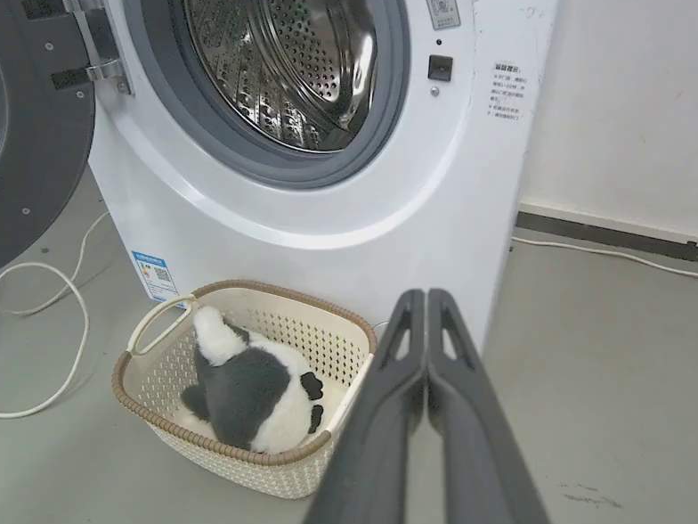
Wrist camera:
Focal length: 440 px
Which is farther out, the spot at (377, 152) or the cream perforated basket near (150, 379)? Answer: cream perforated basket near (150, 379)
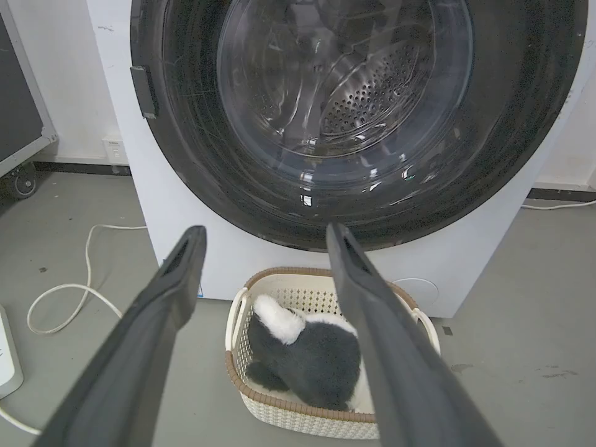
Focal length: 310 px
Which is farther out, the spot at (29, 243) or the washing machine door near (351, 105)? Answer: spot at (29, 243)
